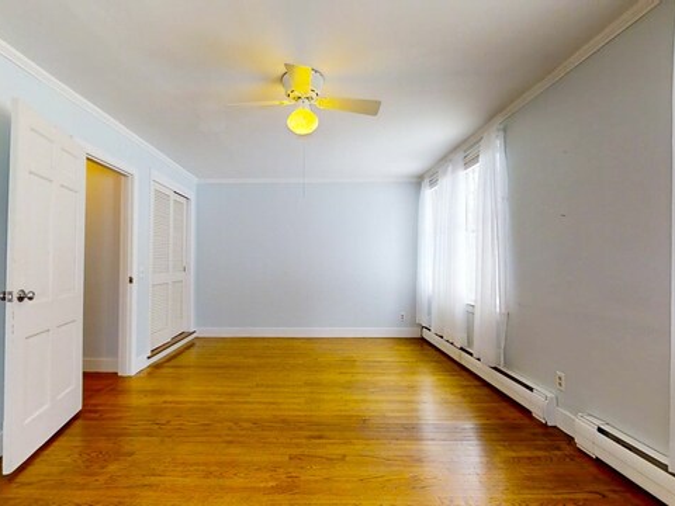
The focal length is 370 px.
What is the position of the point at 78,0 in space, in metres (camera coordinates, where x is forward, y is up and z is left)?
(1.60, 1.17, 1.20)

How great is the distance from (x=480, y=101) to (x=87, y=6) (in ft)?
8.44

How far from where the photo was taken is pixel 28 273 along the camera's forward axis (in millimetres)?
1879

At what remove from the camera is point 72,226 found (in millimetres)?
2343

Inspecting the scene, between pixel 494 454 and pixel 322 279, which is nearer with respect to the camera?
pixel 494 454

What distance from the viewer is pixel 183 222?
15.9 feet

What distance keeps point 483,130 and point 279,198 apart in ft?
9.42

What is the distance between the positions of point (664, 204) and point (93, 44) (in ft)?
9.80

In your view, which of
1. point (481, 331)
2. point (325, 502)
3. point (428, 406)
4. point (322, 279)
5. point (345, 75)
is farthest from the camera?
point (322, 279)

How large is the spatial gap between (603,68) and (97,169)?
4215 mm

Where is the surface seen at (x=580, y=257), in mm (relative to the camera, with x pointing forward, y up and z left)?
(2334, -29, -1436)

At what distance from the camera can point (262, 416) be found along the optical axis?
256 cm

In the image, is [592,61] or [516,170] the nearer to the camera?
[592,61]

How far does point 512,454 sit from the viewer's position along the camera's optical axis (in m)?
2.19

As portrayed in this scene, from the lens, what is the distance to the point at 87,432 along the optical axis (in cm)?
225

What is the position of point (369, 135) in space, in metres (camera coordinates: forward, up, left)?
(3.54, 1.12, -0.28)

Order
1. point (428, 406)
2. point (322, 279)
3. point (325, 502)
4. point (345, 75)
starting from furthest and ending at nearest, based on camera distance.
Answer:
point (322, 279) → point (428, 406) → point (345, 75) → point (325, 502)

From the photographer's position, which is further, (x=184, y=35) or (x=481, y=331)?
(x=481, y=331)

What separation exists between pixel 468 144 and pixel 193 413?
3.47 metres

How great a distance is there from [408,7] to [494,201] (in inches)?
73.9

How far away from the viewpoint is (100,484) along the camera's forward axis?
173cm

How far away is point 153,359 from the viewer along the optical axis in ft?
12.5

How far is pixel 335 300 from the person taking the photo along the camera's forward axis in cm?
537
